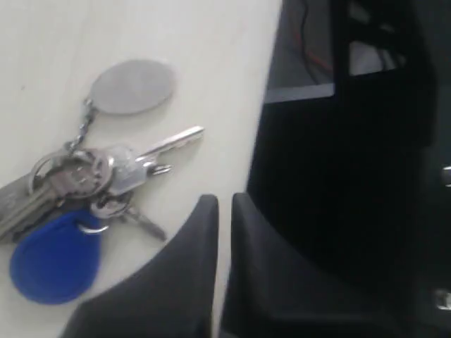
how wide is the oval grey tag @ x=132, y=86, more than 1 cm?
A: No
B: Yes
B
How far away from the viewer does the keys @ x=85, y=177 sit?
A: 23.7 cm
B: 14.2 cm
B
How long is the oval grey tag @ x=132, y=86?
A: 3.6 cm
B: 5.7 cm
A
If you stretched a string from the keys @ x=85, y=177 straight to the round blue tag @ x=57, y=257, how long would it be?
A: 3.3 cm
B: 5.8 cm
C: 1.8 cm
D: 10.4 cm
A
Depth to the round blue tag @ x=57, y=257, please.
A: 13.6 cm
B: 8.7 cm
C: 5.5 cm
A
